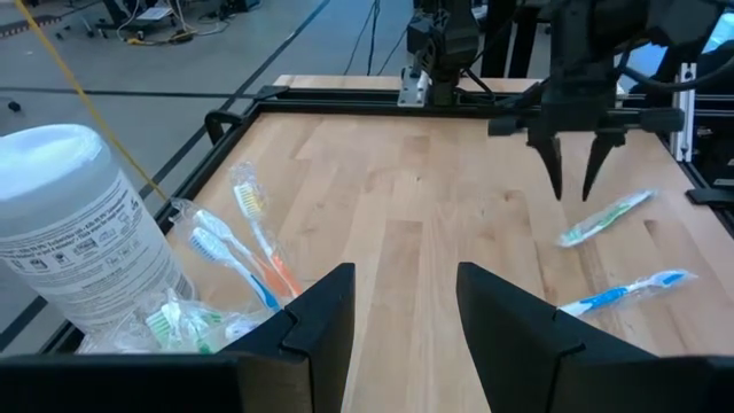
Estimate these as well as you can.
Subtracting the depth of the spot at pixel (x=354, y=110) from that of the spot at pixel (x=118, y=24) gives 319.1 centimetres.
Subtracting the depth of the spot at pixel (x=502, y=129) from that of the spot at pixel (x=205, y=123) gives 27.3 centimetres.
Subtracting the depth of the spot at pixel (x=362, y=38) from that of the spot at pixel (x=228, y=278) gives -305.6 centimetres.
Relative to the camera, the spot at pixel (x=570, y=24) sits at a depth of 35.7 centimetres.
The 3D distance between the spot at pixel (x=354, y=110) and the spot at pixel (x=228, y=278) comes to 41.1 centimetres.
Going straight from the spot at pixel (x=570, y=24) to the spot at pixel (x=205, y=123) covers 61.1 centimetres.
